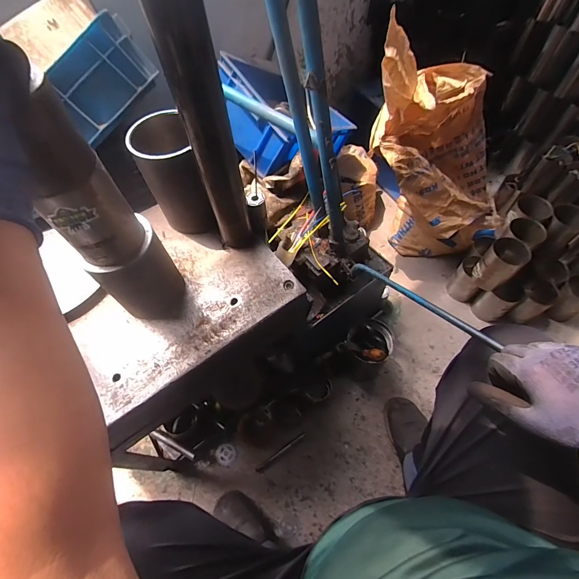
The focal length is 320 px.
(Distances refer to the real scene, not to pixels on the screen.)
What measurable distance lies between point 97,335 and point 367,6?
1.409 meters

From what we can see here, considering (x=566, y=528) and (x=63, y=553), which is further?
(x=566, y=528)

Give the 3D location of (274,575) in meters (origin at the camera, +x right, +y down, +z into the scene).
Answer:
(-0.019, 0.373, 0.420)

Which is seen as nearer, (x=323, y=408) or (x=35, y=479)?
(x=35, y=479)

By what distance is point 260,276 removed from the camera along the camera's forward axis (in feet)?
1.987

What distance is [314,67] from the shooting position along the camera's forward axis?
0.444m

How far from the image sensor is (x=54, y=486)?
0.575 ft

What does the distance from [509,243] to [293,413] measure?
29.07 inches

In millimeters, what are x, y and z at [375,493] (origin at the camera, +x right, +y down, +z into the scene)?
(211, 502, 789)

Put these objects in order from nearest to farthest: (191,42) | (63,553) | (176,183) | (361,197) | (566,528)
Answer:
(63,553) → (191,42) → (566,528) → (176,183) → (361,197)

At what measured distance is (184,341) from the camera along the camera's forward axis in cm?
54.7

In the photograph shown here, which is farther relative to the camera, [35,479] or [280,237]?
[280,237]

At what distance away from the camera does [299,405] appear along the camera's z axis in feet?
2.892

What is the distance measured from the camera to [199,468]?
0.834m

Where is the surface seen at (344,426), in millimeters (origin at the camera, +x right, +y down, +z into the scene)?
(150, 371, 872)

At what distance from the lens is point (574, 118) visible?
1.073 metres

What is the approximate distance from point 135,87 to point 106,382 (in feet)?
1.759

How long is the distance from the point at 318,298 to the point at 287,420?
1.197ft

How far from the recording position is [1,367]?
19.5 centimetres

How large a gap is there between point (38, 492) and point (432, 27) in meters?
1.623

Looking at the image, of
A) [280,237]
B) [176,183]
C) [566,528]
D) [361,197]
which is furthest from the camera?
[361,197]

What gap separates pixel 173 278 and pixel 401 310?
0.741 metres

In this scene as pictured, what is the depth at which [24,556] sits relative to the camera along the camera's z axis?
0.155 meters
